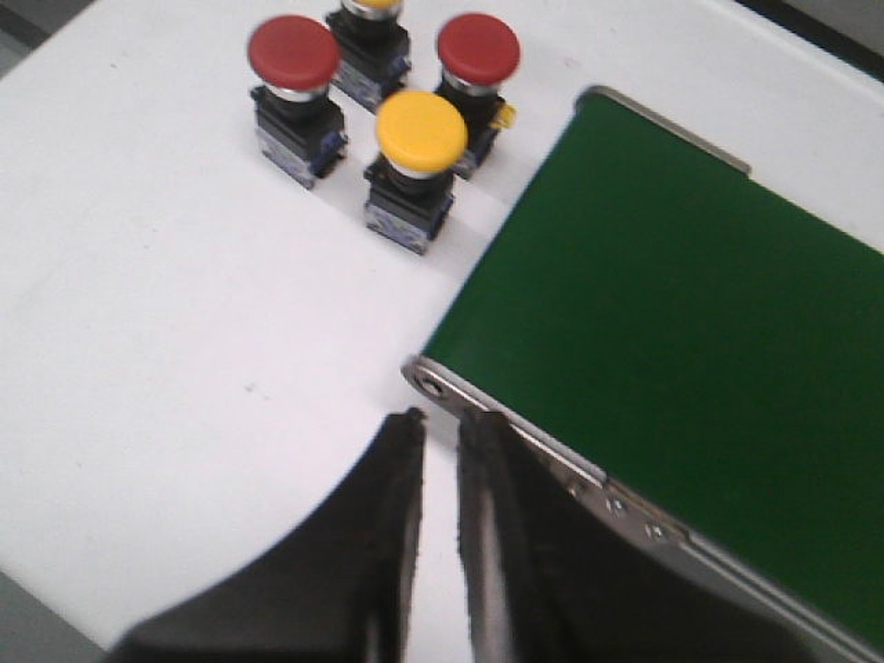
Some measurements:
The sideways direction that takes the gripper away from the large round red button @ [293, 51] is right.
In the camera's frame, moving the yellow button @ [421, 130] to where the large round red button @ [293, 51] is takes 5.4 cm left, 3.4 cm up and 0.5 cm forward.
